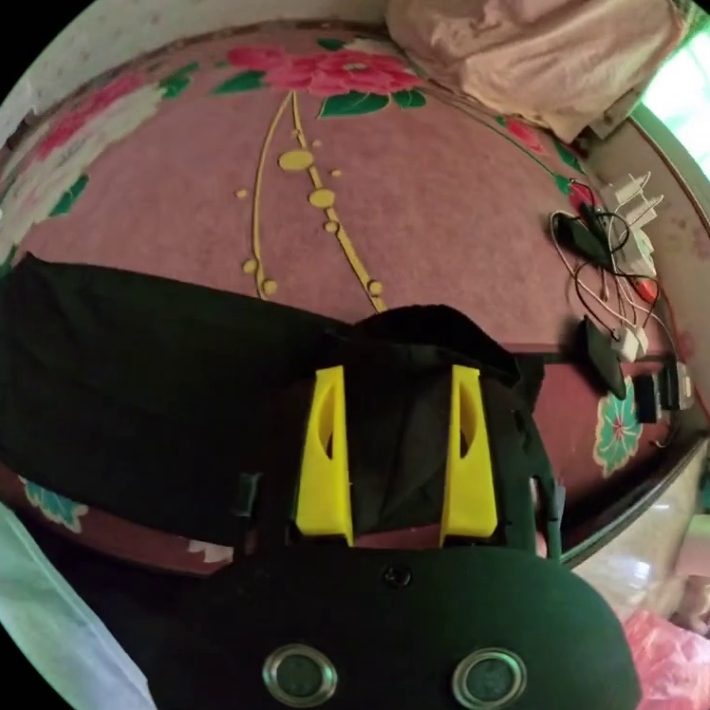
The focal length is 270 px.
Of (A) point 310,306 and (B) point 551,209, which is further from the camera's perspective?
(B) point 551,209

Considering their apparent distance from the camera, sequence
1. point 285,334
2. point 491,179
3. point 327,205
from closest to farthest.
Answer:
point 285,334 → point 327,205 → point 491,179

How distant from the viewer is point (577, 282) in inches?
15.32

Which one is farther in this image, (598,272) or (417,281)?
(598,272)

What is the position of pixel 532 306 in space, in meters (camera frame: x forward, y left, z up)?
(0.369, -0.288, 0.086)

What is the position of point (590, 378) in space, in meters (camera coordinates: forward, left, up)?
(0.358, -0.426, -0.036)

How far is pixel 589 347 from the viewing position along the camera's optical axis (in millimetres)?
319

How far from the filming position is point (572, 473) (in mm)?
319

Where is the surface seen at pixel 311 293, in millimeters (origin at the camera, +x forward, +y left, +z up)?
(326, 55, 76)

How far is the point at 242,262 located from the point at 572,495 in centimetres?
62.8

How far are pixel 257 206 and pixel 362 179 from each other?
6.81 inches

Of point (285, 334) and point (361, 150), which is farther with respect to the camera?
point (361, 150)

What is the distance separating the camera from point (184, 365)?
276 millimetres

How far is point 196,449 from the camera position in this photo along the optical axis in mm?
262

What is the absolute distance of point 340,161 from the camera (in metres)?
0.402

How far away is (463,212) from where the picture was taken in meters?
0.400

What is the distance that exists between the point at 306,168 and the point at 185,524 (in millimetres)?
537

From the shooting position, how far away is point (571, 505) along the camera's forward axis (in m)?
0.307

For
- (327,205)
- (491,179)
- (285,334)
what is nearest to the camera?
(285,334)

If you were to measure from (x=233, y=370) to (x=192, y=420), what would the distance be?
0.075 metres

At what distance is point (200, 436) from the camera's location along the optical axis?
266 millimetres

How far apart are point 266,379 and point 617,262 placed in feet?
2.490

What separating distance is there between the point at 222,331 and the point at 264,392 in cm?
8.7
